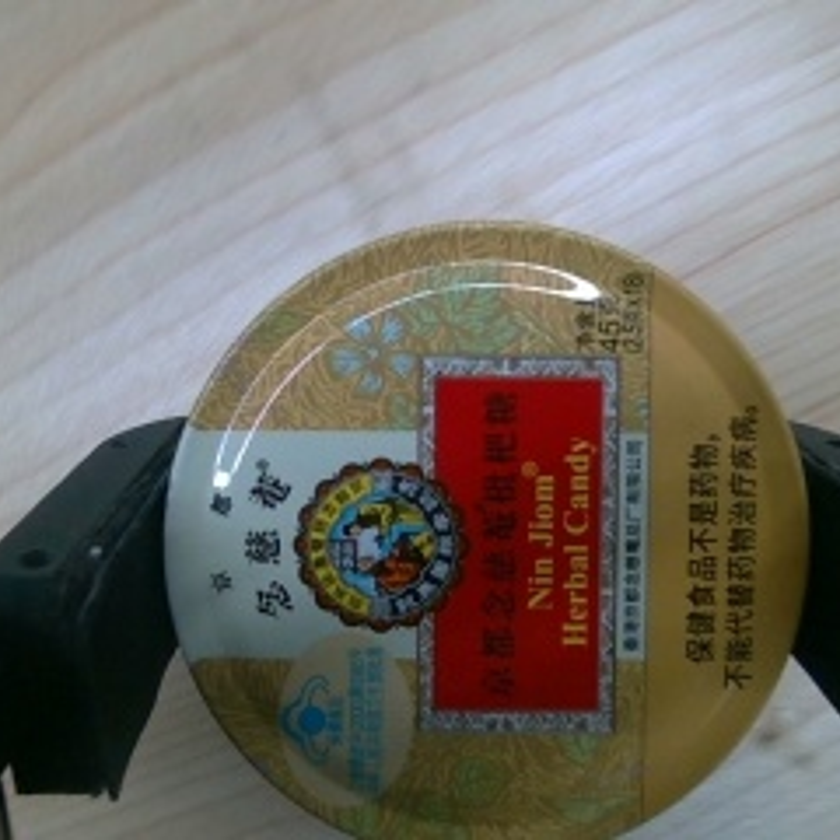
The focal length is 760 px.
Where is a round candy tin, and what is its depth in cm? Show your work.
Pixel: (488, 498)
Edge pixels: (169, 530), (806, 530)
Apparent size = 806 - 169 = 637 px
Actual size: about 6.4 cm
Distance = focal length * actual size / apparent size = 760 * 6.4 / 637 = 7.6 cm
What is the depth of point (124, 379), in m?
0.118
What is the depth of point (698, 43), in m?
0.115
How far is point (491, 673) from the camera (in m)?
0.075
